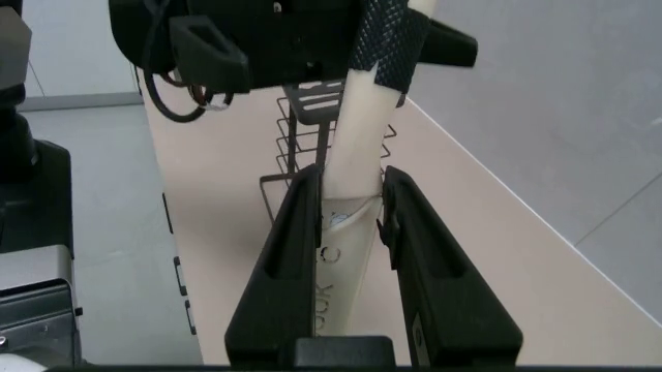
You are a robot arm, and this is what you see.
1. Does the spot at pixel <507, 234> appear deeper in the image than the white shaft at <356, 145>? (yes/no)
Yes.
